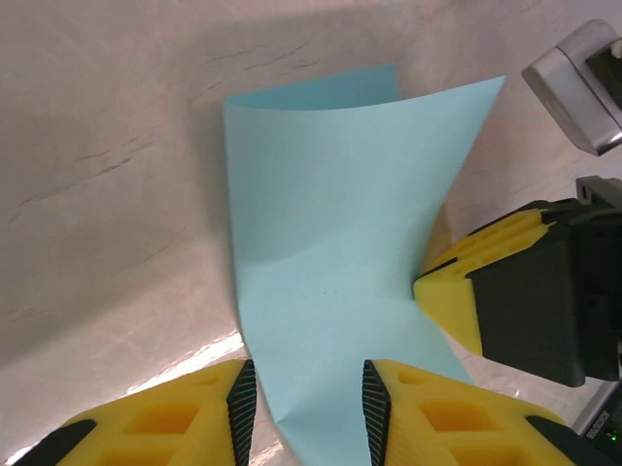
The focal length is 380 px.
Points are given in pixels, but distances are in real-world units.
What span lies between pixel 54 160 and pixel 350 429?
0.159m

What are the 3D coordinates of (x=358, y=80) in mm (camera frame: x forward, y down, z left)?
(146, -59, -20)

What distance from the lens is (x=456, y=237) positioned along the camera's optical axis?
0.657 feet

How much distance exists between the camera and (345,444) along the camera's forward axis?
6.88 inches

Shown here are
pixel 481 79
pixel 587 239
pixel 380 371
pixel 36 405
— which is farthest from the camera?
pixel 481 79

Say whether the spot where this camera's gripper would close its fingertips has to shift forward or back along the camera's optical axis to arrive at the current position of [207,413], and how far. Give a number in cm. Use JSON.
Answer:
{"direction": "back", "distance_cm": 2.9}

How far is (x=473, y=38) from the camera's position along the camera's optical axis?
7.19 inches

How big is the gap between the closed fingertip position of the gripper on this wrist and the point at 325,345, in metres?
0.067

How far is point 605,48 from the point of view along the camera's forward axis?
0.122m

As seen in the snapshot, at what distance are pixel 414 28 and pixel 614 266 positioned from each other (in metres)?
0.119

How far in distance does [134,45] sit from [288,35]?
5.0 centimetres

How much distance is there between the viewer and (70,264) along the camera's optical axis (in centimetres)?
10.0

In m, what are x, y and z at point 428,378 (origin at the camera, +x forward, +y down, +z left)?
(0.076, 0.029, -0.025)

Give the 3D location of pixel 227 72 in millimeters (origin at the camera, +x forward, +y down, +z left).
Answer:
(117, -50, 24)

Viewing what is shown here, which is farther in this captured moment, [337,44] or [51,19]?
[337,44]

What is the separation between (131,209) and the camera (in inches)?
4.22

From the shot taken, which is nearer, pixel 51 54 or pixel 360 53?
pixel 51 54

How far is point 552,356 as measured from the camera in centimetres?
14.1

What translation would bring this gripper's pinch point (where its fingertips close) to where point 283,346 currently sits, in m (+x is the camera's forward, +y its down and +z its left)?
(0.053, 0.008, 0.009)

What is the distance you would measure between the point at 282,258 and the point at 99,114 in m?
0.073

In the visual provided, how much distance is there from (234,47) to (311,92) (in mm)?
31

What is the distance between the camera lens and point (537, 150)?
23.7 centimetres

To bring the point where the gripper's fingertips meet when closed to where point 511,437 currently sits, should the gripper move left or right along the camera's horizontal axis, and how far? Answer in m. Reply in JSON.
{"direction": "right", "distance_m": 0.030}

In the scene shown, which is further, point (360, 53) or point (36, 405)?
point (360, 53)

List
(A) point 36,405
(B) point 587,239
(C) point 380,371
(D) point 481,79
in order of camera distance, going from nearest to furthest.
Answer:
(C) point 380,371, (A) point 36,405, (B) point 587,239, (D) point 481,79

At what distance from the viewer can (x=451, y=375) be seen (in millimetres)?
219

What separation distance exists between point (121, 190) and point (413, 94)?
0.125 meters
